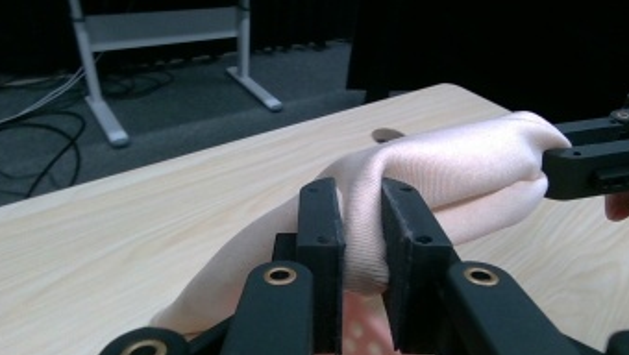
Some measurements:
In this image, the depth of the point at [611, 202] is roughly 0.2 m.
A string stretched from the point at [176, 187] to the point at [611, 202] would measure 0.4 m.
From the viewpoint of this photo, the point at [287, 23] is 2.6 m away.
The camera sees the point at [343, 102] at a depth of 2.2 m.
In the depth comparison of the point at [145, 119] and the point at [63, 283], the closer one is the point at [63, 283].
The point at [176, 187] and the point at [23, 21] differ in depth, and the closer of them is the point at [176, 187].
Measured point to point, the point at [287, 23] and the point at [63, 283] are 2.5 m apart.
